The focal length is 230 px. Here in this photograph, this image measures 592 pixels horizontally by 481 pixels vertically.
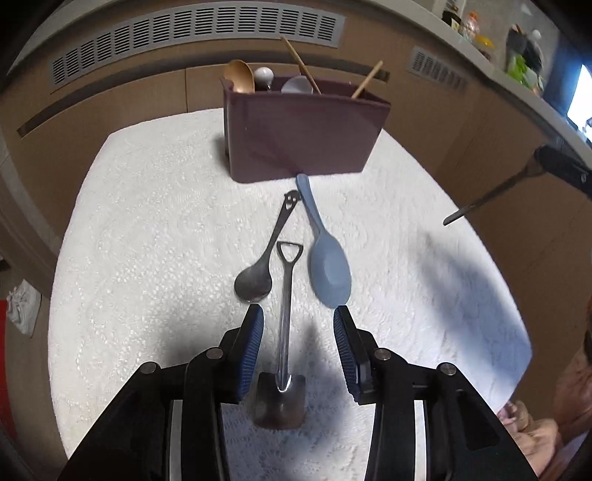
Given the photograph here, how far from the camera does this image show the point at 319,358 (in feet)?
0.489

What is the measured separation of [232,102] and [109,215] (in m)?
0.176

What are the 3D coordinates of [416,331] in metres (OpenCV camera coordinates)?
(0.104, 0.071, 0.171)

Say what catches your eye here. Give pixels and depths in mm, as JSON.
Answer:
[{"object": "white table", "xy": [148, 222], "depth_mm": 189}]

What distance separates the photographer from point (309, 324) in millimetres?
163

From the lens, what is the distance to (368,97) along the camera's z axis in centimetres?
23.6

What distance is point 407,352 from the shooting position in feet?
0.522

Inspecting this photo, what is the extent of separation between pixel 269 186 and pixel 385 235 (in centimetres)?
13.6

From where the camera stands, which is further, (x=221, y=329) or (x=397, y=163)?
(x=397, y=163)

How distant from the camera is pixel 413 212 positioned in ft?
0.865

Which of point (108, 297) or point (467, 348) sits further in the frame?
point (467, 348)

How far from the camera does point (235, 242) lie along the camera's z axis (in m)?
0.194

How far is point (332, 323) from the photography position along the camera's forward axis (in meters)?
0.166

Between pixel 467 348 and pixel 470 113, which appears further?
pixel 470 113

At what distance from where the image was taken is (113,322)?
0.130 m

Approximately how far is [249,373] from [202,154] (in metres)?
0.275

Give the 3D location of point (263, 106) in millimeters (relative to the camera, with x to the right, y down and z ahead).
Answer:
(-29, -126, 170)

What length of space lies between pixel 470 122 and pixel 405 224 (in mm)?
700
